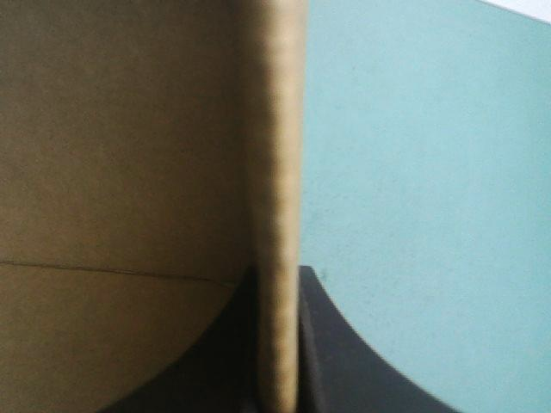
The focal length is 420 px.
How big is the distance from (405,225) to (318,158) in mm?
104

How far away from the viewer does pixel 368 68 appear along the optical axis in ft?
1.454

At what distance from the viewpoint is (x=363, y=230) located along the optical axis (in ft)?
1.296

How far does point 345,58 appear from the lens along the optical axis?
0.440m

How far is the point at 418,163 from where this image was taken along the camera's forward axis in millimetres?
426

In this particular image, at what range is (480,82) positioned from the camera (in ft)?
1.546

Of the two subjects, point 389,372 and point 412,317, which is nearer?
point 389,372

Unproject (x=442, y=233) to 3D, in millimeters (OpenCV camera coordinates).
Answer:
(162, 46, 411)

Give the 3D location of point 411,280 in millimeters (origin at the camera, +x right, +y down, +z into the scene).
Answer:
(126, 86, 392)

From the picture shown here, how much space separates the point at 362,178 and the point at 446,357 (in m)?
0.175

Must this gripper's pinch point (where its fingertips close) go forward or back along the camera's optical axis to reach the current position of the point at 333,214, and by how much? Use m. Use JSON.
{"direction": "forward", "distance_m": 0.270}

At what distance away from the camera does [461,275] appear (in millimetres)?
403

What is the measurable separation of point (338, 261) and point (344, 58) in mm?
208

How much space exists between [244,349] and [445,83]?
448 mm

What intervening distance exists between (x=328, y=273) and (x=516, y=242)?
0.658ft

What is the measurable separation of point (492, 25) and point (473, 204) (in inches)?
8.80

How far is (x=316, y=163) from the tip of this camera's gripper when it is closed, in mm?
288

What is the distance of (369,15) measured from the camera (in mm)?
462

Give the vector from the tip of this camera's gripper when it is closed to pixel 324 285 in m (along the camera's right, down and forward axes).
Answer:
(0.042, 0.055, 0.252)

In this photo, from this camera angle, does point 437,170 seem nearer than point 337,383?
No

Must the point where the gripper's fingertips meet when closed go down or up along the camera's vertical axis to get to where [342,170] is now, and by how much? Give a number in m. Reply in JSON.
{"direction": "up", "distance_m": 0.047}

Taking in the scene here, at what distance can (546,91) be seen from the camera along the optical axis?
1.606 feet

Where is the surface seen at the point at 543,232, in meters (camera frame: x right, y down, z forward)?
(0.274, 0.047, 0.437)

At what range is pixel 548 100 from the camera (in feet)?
1.597

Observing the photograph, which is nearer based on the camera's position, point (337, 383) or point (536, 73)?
point (337, 383)
